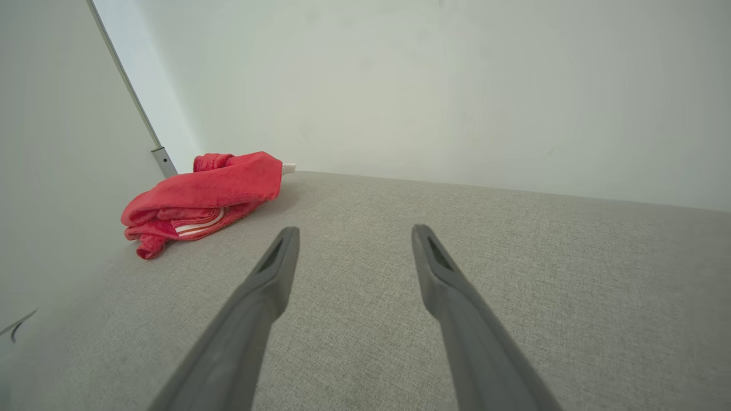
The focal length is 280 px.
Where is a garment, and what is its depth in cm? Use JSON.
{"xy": [205, 197], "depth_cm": 35.4}
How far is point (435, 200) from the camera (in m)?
0.348
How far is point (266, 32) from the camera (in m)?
0.660
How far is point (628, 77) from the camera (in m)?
0.375
